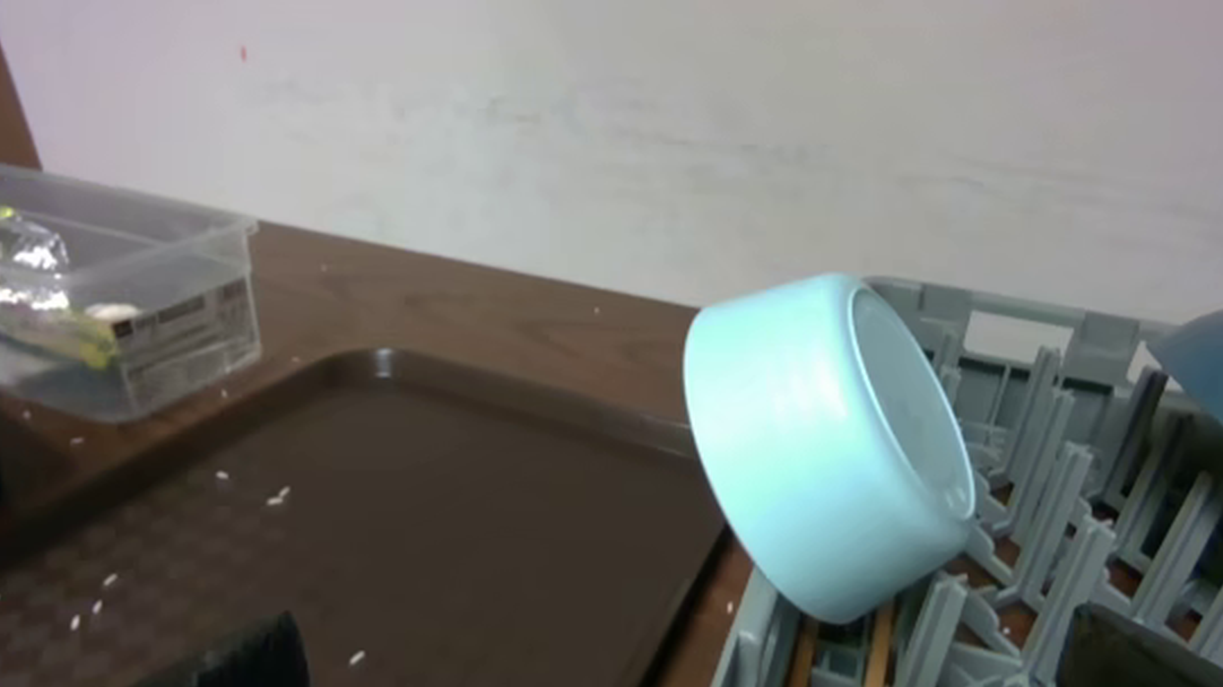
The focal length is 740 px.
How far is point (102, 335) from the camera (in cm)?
39.7
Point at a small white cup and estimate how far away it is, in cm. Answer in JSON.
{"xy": [821, 419], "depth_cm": 20.2}
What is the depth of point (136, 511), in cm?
36.0
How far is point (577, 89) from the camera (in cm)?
59.9
